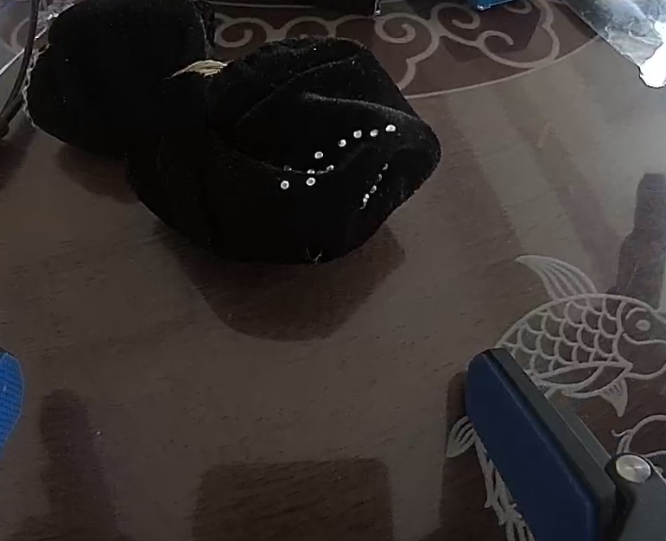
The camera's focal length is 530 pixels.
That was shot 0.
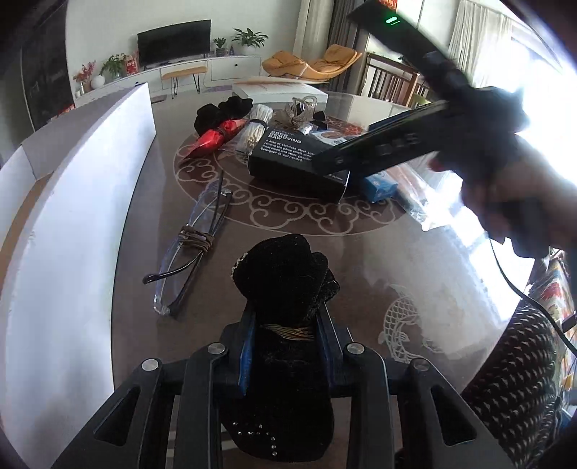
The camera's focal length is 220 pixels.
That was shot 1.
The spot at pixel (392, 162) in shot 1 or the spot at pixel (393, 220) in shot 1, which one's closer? the spot at pixel (392, 162) in shot 1
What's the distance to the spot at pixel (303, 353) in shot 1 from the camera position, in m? 0.096 m
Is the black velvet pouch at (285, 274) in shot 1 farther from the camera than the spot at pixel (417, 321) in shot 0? no
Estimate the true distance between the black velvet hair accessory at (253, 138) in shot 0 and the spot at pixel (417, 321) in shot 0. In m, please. 0.060 m
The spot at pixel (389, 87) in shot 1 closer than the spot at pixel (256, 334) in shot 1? no
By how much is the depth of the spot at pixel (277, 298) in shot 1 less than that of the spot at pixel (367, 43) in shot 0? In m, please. 0.070 m
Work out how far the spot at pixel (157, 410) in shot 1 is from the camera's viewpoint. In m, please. 0.050 m
